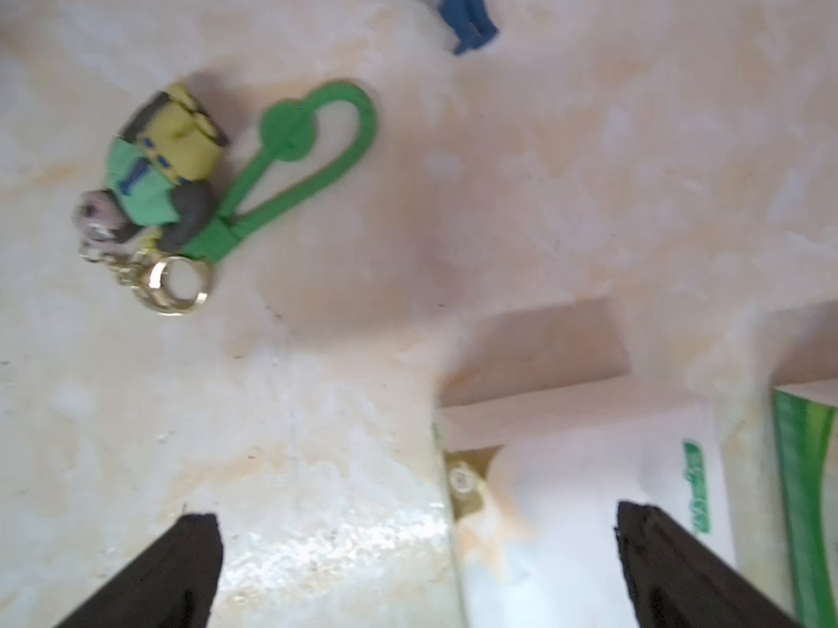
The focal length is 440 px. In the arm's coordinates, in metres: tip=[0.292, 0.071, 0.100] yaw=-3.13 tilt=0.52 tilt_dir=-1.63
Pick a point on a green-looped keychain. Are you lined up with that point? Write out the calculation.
Green-looped keychain: at (289, 124)
Going straight down, the gripper lands at: (409, 437)
Offset right in the picture ≈ -0.051 m
Offset up in the picture ≈ 0.121 m
Picture right, in the arm's axes = (cos(yaw), sin(yaw)) = (cos(-3.13), sin(-3.13)) = (-1.000, -0.012)
Picture up, in the arm's axes = (-sin(yaw), cos(yaw)) = (0.012, -1.000)
Move = offset right × picture right + offset up × picture up = -0.051 × (-1.000, -0.012) + 0.121 × (0.012, -1.000) = (0.052, -0.120) m
New position = tip + move = (0.292, 0.071) + (0.052, -0.120) = (0.344, -0.049) m
Distance to move = √(0.052² + (-0.120)²) = 0.131 m
Lined up (within 0.02 m)? 0.131 ≥ 0.02, so no
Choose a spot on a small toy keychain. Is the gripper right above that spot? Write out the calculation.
Small toy keychain: at (155, 208)
Going straight down, the gripper lands at: (409, 437)
Offset right in the picture ≈ -0.096 m
Offset up in the picture ≈ 0.084 m
Picture right, in the arm's axes = (cos(yaw), sin(yaw)) = (cos(-3.13), sin(-3.13)) = (-1.000, -0.012)
Picture up, in the arm's axes = (-sin(yaw), cos(yaw)) = (0.012, -1.000)
Move = offset right × picture right + offset up × picture up = -0.096 × (-1.000, -0.012) + 0.084 × (0.012, -1.000) = (0.097, -0.083) m
New position = tip + move = (0.292, 0.071) + (0.097, -0.083) = (0.389, -0.012) m
Distance to move = √(0.097² + (-0.083)²) = 0.128 m
Lined up (within 0.02 m)? 0.128 ≥ 0.02, so no
